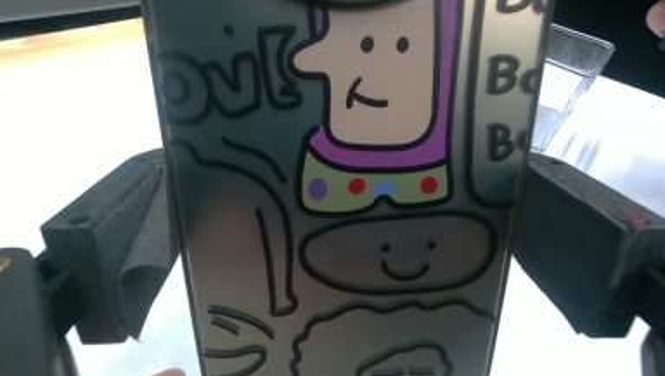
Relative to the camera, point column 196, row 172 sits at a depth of 69mm.
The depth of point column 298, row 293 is 78mm.
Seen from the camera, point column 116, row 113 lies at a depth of 273mm.
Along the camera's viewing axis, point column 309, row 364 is 84mm out.
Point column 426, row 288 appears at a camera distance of 80mm.
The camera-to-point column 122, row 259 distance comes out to 68mm.
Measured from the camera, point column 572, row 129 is 357mm away.
